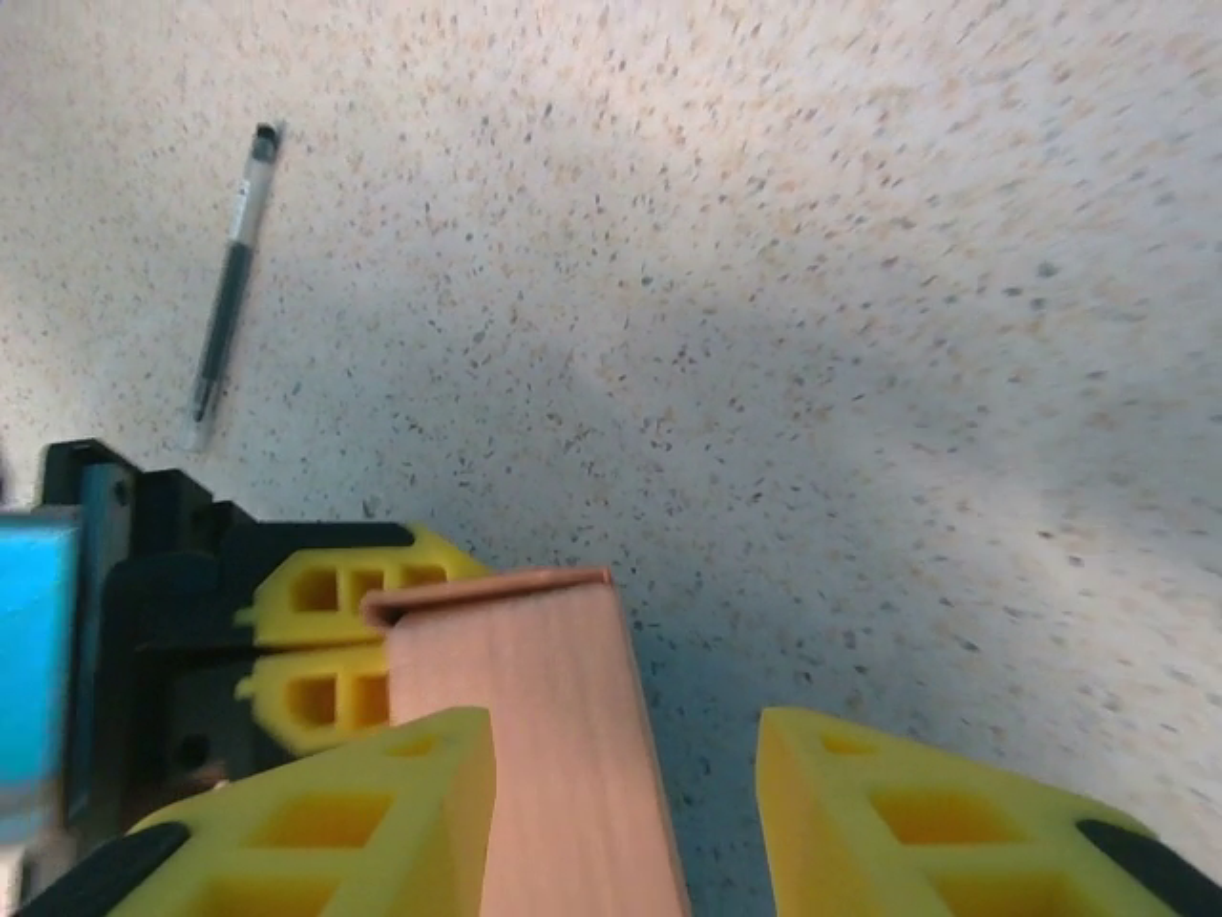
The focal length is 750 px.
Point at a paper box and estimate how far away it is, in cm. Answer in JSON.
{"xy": [545, 747], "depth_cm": 11.7}
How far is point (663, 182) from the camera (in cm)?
23.8
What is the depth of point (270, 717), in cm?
14.4
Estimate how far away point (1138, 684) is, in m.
0.17
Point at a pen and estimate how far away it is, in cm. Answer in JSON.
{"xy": [231, 268], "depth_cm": 31.1}
